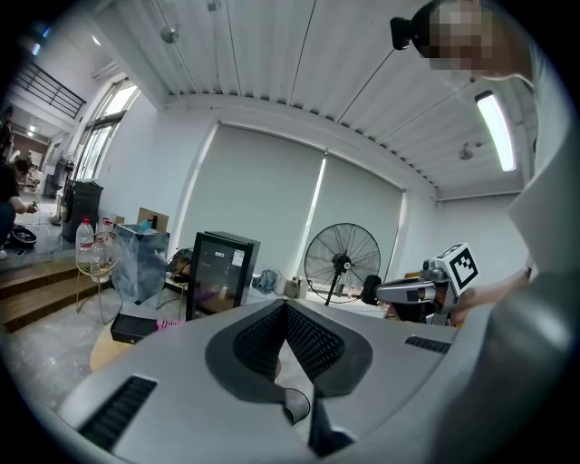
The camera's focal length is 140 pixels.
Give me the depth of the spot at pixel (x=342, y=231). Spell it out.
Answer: one hundred twenty-nine centimetres
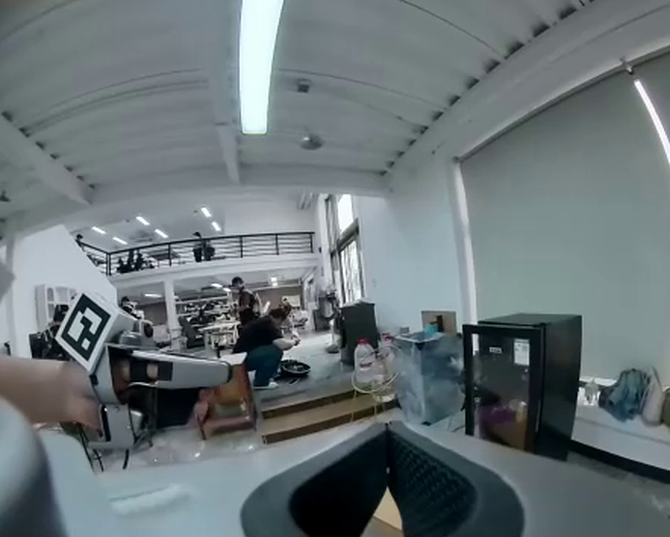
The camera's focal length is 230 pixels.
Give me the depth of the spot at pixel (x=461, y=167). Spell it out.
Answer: two hundred fourteen centimetres
